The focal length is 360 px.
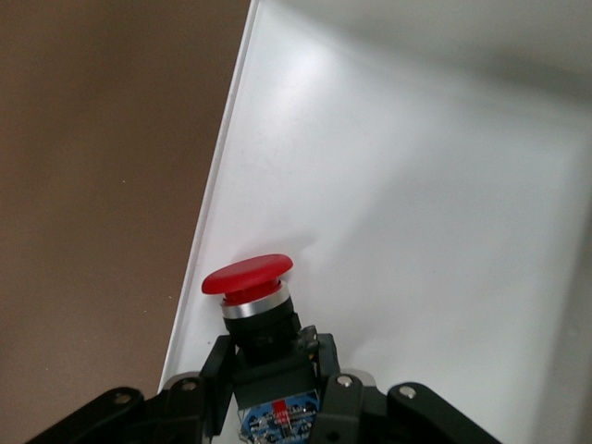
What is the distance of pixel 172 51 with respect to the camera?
31.1 cm

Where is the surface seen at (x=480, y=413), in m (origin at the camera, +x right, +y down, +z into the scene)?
(0.100, 0.104, 0.194)

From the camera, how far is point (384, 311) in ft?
0.64

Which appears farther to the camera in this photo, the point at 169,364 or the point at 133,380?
the point at 133,380

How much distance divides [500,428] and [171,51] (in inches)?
14.28

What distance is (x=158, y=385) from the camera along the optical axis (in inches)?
12.70

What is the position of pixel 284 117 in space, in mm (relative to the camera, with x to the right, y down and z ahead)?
(-7, -57, 192)

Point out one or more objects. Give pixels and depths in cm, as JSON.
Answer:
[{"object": "button", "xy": [247, 278], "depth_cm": 14.1}, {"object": "drawer", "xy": [417, 185], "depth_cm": 19.4}]

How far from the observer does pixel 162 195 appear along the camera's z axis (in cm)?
31.6

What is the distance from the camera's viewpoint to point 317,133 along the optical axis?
192 millimetres

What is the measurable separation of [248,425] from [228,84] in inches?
10.63

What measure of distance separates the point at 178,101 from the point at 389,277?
237mm

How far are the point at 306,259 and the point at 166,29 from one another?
252 mm

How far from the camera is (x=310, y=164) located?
193mm

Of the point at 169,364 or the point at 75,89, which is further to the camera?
the point at 75,89

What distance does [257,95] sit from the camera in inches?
7.51

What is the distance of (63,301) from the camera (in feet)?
1.04
